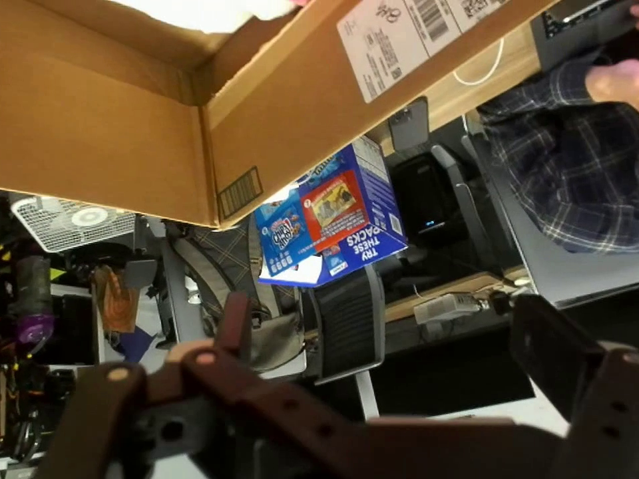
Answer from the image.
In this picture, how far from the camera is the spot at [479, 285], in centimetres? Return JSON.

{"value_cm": 240.4}

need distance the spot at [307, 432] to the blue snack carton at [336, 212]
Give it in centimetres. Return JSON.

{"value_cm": 77.6}

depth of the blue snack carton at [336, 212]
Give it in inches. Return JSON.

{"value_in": 33.7}

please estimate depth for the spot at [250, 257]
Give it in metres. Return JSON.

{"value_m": 1.596}

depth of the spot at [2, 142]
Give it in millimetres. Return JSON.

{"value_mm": 450}

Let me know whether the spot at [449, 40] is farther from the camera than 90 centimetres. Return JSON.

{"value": false}

